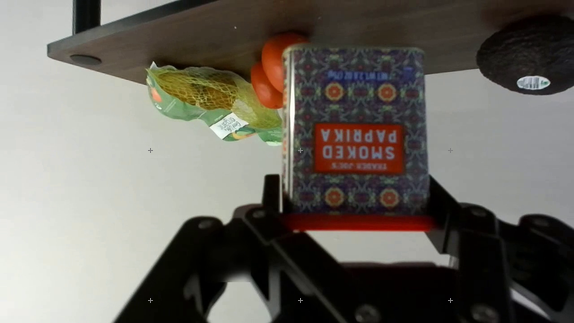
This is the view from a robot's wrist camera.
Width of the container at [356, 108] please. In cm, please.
6.1 centimetres
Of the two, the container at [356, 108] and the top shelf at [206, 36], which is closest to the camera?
The container
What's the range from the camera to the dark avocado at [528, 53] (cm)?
28.3 centimetres
